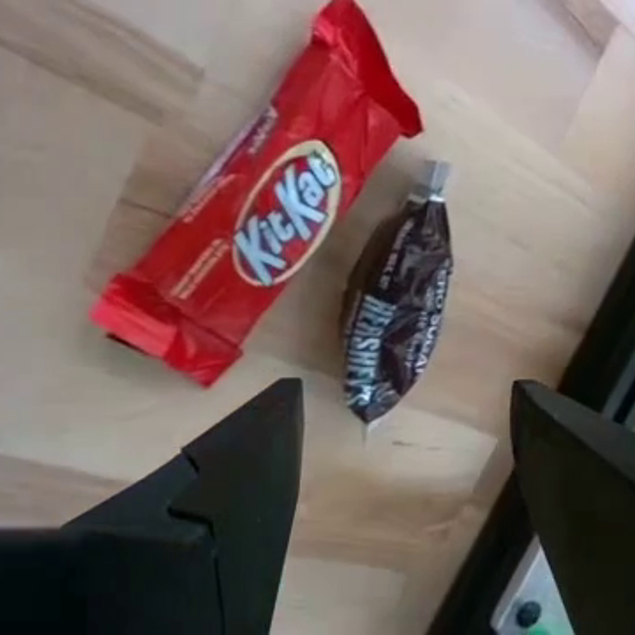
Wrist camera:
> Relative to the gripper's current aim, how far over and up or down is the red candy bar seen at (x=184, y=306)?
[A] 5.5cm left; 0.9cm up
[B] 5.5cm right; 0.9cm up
[A]
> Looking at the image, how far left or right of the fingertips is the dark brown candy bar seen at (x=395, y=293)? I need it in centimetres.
0.3cm left.
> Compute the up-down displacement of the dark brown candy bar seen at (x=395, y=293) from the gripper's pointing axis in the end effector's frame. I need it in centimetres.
0.7cm up.
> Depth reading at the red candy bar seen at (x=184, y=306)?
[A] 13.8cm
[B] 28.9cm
[A]
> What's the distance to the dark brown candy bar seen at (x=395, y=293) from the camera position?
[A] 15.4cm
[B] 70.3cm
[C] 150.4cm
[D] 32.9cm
[A]
